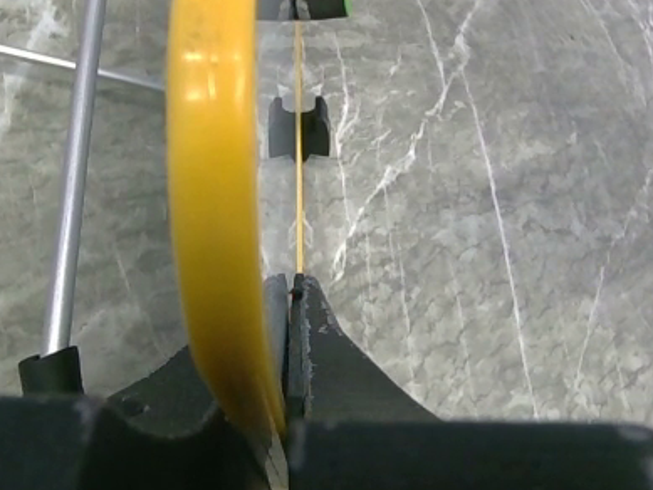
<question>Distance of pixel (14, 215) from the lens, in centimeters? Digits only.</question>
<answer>23.2</answer>
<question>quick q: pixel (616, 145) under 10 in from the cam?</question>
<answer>no</answer>
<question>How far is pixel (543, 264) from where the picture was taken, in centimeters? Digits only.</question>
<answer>38.1</answer>
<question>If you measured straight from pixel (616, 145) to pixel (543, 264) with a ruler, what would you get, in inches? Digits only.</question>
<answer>6.4</answer>
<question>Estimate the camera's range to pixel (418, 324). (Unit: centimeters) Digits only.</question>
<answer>31.2</answer>
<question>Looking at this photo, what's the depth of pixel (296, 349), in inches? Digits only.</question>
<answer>3.9</answer>
